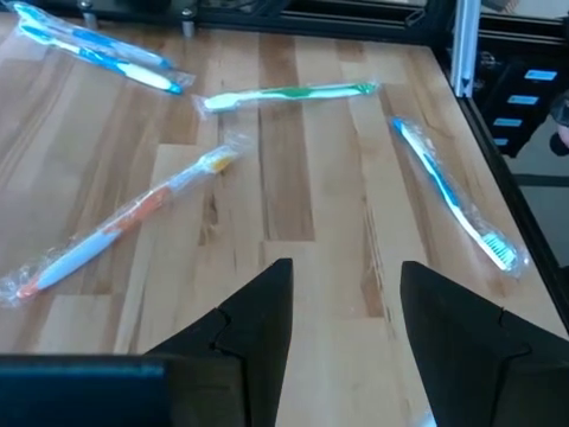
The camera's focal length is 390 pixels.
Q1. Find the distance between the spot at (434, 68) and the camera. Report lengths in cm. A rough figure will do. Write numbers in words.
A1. Forty-seven centimetres.

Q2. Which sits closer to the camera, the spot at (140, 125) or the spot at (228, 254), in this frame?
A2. The spot at (228, 254).

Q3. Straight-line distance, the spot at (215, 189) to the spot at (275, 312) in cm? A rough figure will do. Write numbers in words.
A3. Twenty-six centimetres.

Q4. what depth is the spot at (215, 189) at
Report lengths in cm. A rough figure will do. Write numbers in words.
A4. Thirty-two centimetres.

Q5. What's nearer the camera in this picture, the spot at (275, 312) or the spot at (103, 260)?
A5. The spot at (275, 312).

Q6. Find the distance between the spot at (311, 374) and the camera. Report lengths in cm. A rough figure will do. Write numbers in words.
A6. Twenty-four centimetres.

